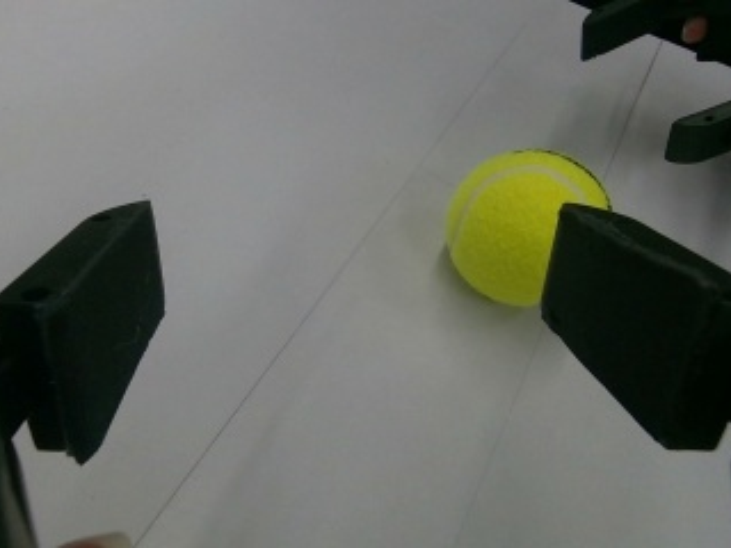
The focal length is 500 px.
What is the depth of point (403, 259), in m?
0.239
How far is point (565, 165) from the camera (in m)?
0.195
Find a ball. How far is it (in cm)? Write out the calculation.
Location: (519, 227)
Edge pixels: (469, 283), (564, 157)
Apparent size = √((564 - 469)² + (283 - 157)²) = 158 px
True size ≈ 6.3 cm
Distance from the camera = focal length × true size / apparent size = 500 × 6.3 / 158 = 19.9 cm
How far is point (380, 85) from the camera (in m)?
0.306
